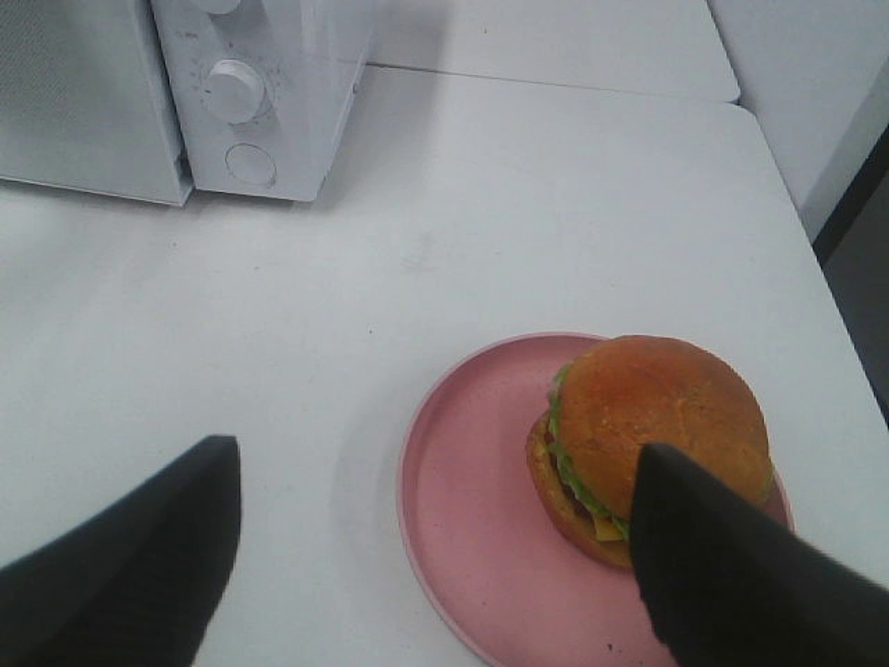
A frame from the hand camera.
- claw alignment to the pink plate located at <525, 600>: right: 43mm; down: 185mm
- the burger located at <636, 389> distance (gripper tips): 221mm
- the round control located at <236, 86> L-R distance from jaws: left: 124mm
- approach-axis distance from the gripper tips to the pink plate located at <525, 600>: 167mm
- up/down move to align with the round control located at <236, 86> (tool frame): up: 45mm
